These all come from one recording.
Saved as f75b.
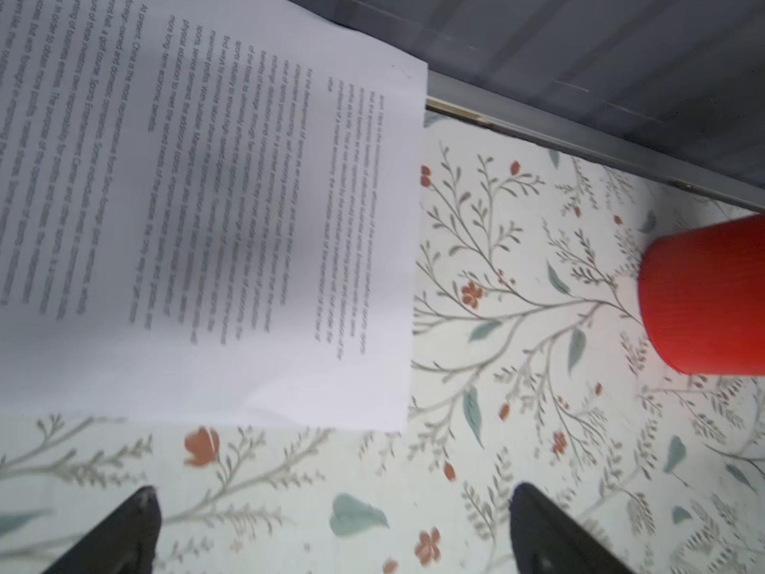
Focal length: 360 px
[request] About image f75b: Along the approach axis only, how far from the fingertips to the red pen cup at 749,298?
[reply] roughly 13.0cm
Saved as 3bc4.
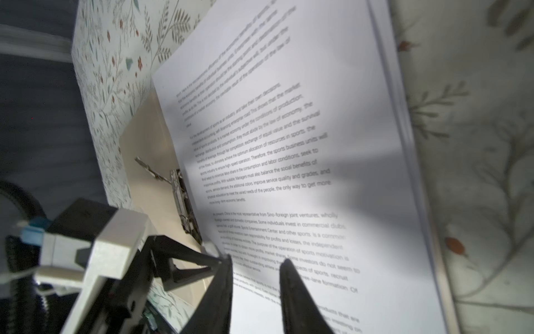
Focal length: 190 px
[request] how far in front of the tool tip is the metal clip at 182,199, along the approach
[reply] roughly 13.8cm
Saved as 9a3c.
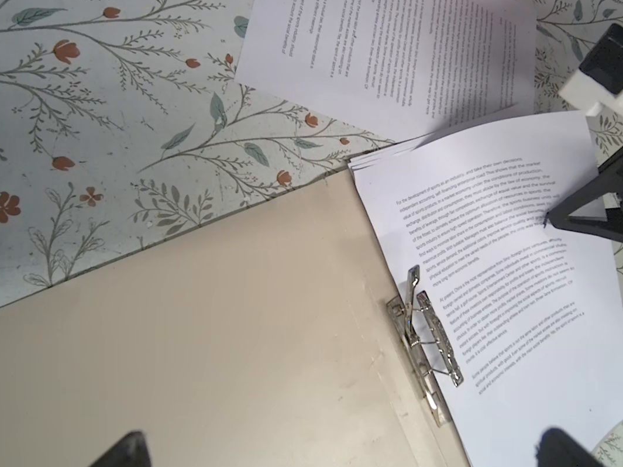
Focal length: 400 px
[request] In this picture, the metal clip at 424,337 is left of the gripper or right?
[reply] right
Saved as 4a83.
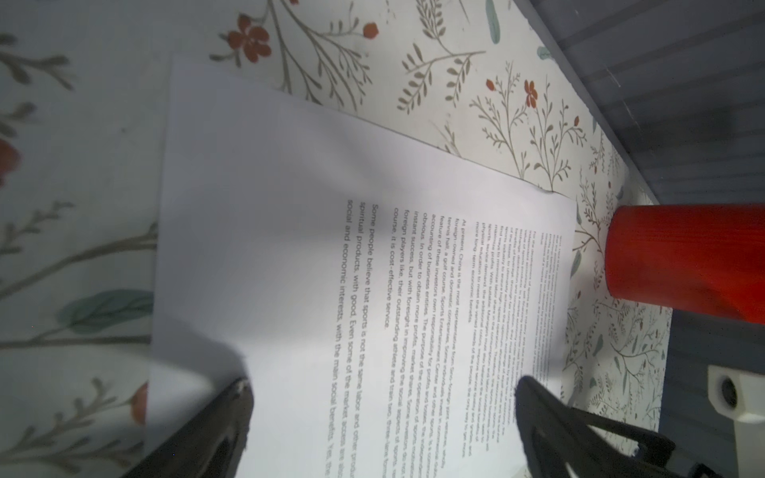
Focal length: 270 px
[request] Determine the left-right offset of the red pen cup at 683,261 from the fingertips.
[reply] right: 28.3cm
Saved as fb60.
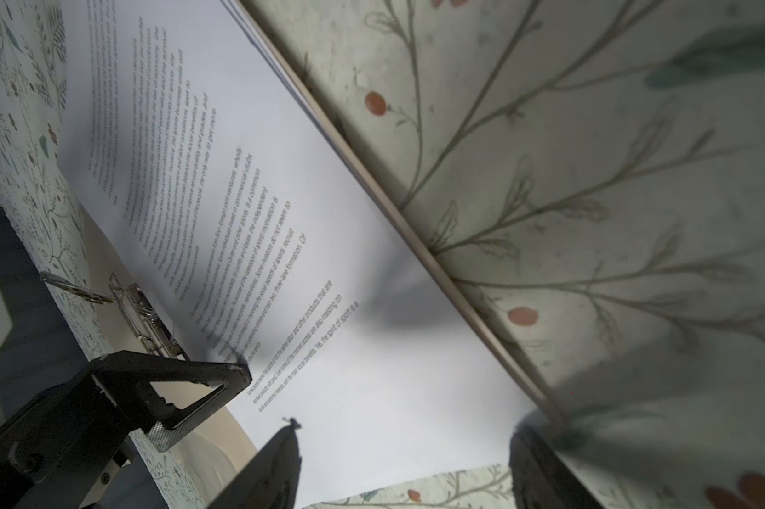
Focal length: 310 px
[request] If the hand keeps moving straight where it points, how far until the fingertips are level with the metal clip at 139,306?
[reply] roughly 16.5cm
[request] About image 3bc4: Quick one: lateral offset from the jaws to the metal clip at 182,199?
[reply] left: 9.6cm
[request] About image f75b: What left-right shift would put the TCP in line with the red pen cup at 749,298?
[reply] right: 25.6cm
